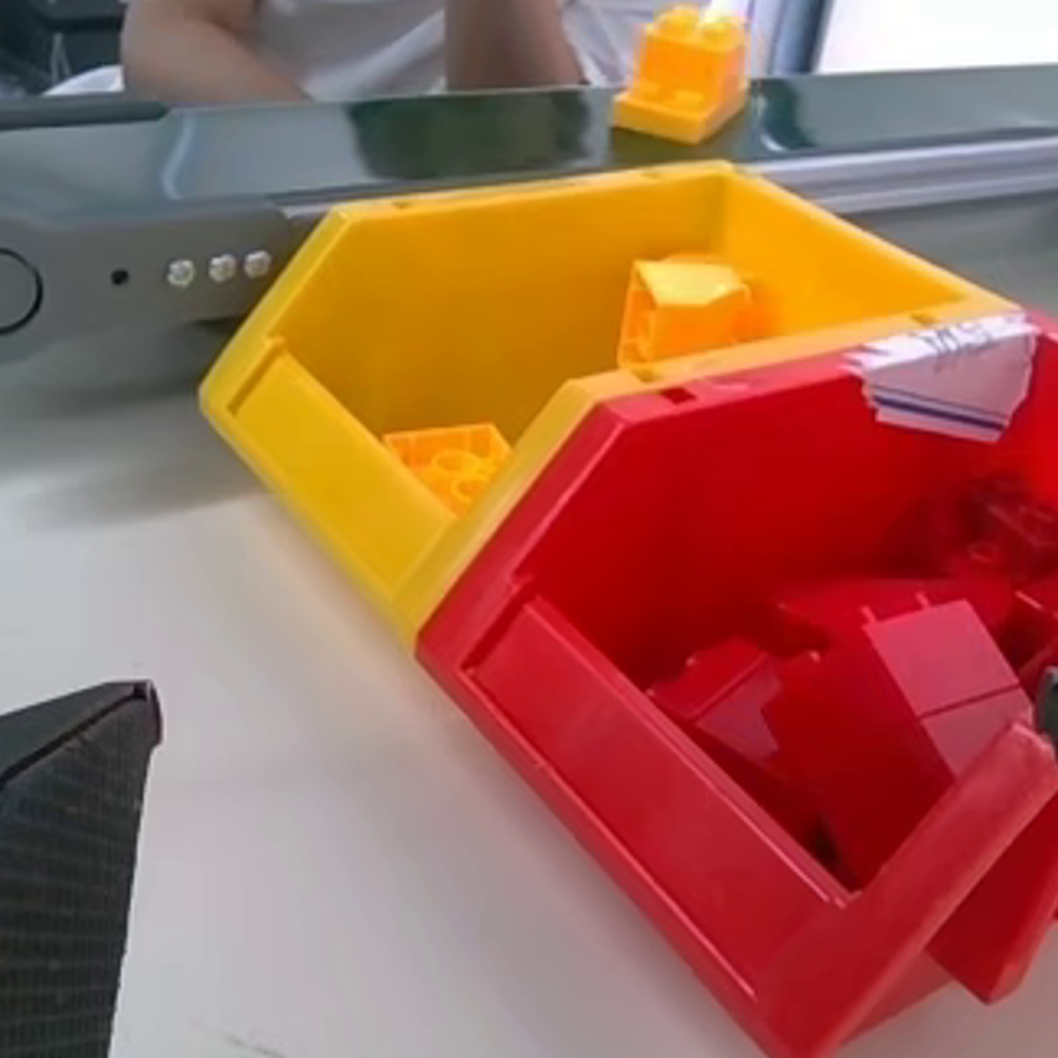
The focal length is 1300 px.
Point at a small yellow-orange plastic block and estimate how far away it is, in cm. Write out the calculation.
Location: (687, 86)
Edges: (671, 140), (702, 13)
Apparent span = √((702 - 671)² + (140 - 13)²) = 131 px
True span ≈ 4.8 cm
Distance from the camera = focal length · true span / apparent span = 1300 · 4.8 / 131 = 47.6 cm
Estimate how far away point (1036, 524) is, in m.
0.317
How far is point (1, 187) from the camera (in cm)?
34.7
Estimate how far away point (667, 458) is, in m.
0.266
